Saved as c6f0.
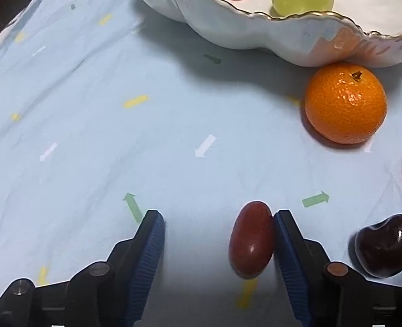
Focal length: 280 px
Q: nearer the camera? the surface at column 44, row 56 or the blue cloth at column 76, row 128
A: The nearer one is the blue cloth at column 76, row 128.
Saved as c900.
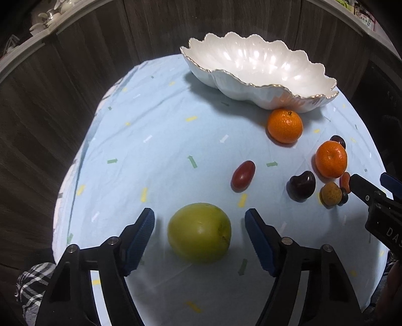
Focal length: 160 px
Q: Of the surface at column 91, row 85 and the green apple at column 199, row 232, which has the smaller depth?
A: Closer: the green apple at column 199, row 232
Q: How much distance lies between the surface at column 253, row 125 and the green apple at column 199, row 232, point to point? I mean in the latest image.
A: Best guess: 6.2 inches.
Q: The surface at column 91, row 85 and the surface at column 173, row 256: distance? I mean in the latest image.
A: My estimate is 30.9 inches.
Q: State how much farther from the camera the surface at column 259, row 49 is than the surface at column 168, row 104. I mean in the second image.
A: About 1.9 inches.
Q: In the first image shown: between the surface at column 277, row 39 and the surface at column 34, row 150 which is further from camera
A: The surface at column 34, row 150 is the more distant one.
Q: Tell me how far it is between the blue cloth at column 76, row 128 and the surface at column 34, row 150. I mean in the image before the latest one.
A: Best guess: 1.3 inches.
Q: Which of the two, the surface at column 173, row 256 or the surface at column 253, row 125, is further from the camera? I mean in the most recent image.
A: It's the surface at column 253, row 125.
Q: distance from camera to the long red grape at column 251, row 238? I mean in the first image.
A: That's 4.3 inches.
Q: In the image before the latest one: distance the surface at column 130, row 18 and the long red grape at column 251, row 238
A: About 7.9 inches apart.
